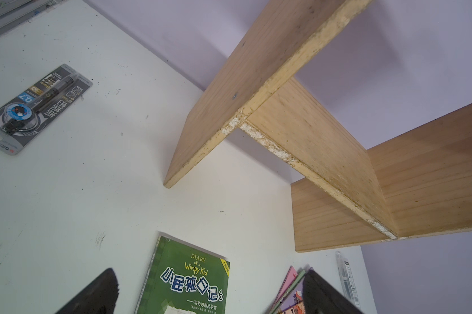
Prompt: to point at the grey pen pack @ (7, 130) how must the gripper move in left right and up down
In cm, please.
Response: 28.2 cm to the left, 1.4 cm up

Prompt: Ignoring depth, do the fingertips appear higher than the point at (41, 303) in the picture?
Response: yes

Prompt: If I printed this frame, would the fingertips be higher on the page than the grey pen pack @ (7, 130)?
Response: no

